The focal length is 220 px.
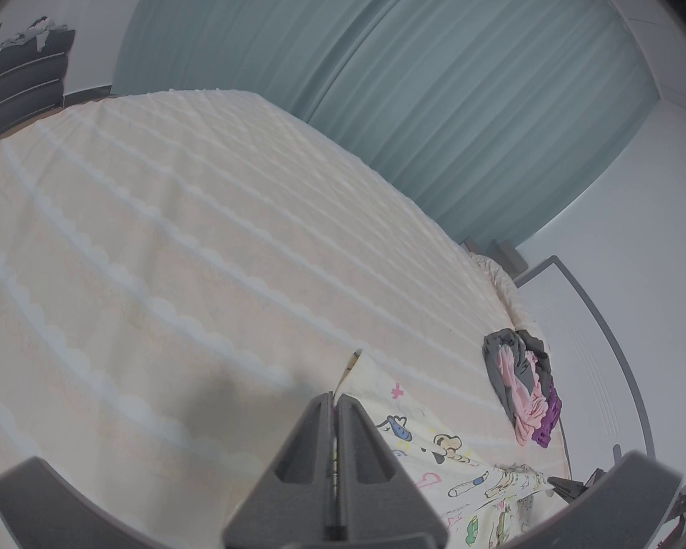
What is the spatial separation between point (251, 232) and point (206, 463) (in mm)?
243

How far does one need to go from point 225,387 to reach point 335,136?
1302 mm

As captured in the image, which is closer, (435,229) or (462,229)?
(435,229)

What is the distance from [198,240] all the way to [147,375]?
144 mm

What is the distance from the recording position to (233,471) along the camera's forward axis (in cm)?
10.2

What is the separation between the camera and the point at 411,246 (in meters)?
0.60

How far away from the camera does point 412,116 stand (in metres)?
1.00

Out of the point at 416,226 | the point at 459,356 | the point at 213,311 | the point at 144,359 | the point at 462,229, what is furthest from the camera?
the point at 462,229

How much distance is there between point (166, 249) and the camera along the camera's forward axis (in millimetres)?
173

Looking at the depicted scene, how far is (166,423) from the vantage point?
0.319 feet

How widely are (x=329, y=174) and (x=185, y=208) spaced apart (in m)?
0.43

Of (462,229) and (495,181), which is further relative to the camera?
(462,229)

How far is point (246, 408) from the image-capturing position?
0.14 metres

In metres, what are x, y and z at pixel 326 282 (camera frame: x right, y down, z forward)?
(-0.022, 0.010, 0.286)

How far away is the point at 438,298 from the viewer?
491 mm

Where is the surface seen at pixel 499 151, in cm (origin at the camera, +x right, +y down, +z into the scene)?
(93.3, -74.3, 102.8)

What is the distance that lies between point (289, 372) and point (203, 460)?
0.330ft

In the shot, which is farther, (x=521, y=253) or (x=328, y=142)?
(x=521, y=253)

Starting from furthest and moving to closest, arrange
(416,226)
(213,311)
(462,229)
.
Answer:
(462,229), (416,226), (213,311)

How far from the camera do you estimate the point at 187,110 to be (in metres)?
0.37

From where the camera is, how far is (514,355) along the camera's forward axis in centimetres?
46.6

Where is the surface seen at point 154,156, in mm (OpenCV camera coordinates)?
(-273, -178, 228)

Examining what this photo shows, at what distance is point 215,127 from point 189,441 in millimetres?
556
